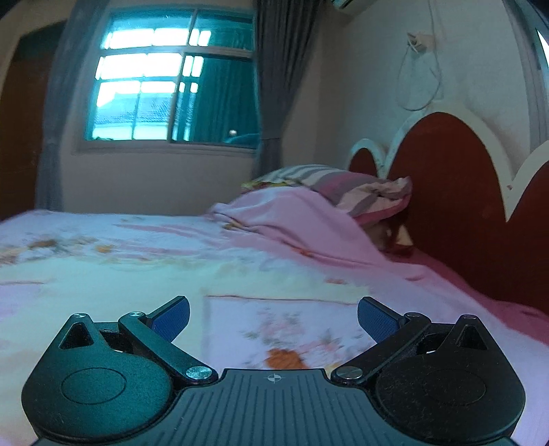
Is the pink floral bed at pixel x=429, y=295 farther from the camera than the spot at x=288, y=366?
Yes
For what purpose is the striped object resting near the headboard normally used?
Supporting the head during sleep
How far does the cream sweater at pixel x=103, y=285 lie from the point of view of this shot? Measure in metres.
About 0.443 m
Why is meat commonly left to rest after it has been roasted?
Resting allows the meat to retain more of its juices when it is carved.
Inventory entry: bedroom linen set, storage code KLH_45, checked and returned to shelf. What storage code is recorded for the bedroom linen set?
The recorded storage code is KLH_45.
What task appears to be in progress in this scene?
Handling or folding a pale cloth item
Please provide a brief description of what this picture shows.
Two black gripper fingers are positioned before a bed with a pink floral sheet, on which a pale cloth item lies, in a room with a curtained window.
